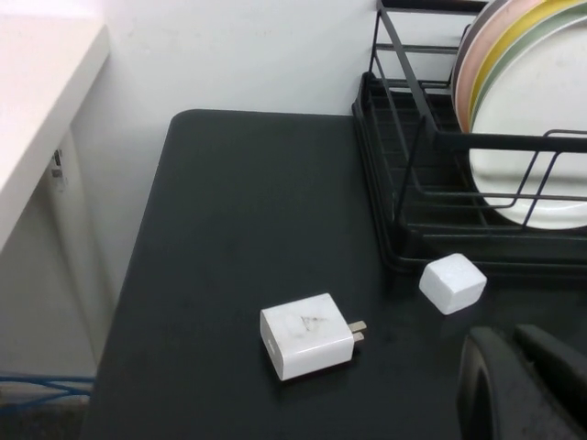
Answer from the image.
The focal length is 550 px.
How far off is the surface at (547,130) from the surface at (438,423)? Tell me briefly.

Approximately 28.6 cm.

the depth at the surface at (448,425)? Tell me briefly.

36.1 cm or so.

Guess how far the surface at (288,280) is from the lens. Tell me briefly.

About 45.6 cm from the camera.

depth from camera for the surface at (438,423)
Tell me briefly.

Approximately 36.3 cm.

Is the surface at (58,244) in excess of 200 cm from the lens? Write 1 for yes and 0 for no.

0

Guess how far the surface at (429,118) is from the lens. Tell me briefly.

Roughly 39.8 cm from the viewpoint.

